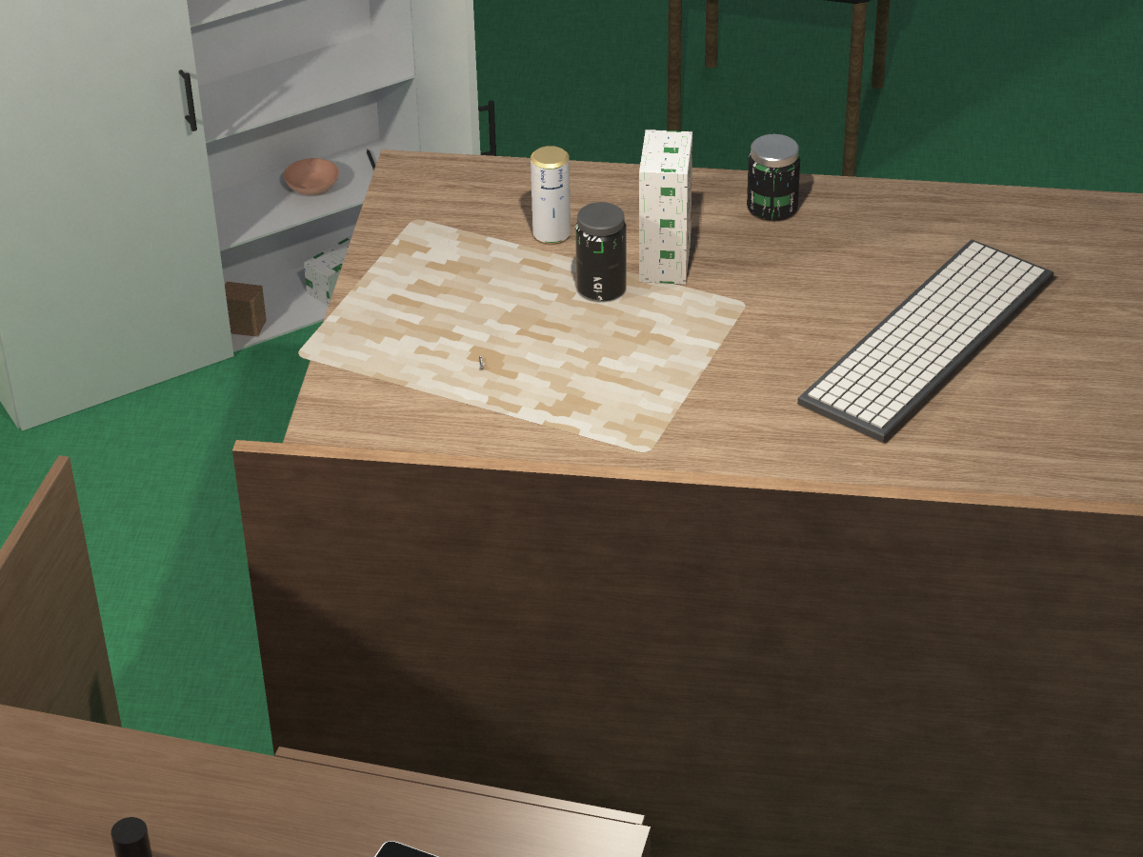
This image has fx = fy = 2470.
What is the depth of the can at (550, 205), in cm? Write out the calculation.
Real size ≈ 13.9 cm
Endpoints: (549, 146), (551, 243)
Size in the image = √((551 − 549)² + (243 − 146)²) = 97 px
Depth = focal length × real size / size in the image = 2470 × 13.9 / 97 = 353.9 cm
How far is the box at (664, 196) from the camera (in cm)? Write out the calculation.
Real size ≈ 20.6 cm
Endpoints: (663, 281), (666, 130)
Size in the image = √((666 − 663)² + (281 − 130)²) = 151 px
Depth = focal length × real size / size in the image = 2470 × 20.6 / 151 = 337.0 cm
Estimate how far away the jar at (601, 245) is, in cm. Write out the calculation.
Real size ≈ 13.4 cm
Endpoints: (601, 202), (601, 300)
Size in the image = 300 − 202 = 98 px
Depth = focal length × real size / size in the image = 2470 × 13.4 / 98 = 337.7 cm
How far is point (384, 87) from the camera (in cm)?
481.8
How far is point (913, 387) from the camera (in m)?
3.182
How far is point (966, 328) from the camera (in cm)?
327.2
